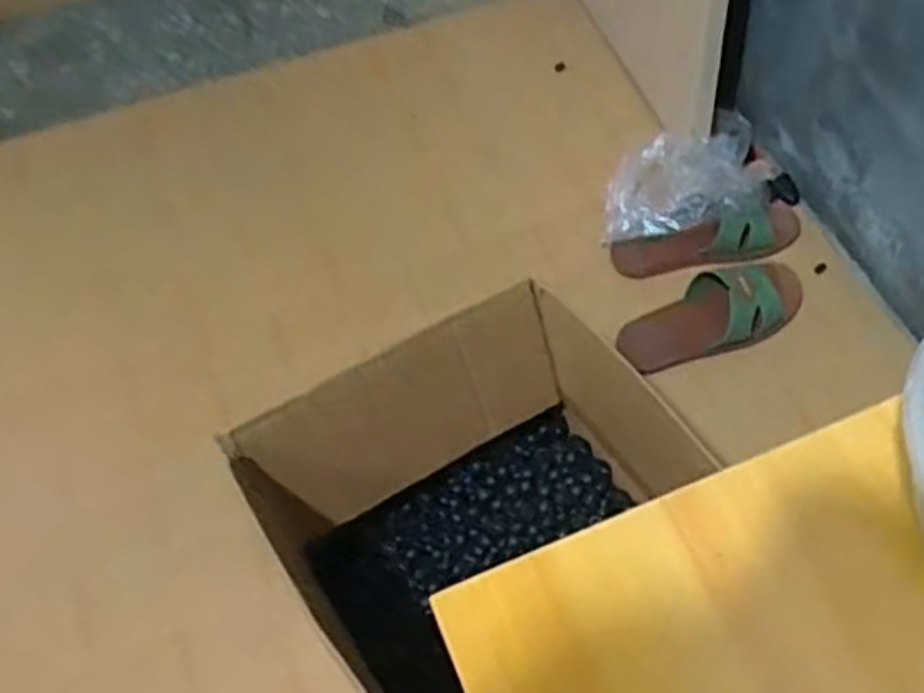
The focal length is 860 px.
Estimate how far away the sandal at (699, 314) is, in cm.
96.2
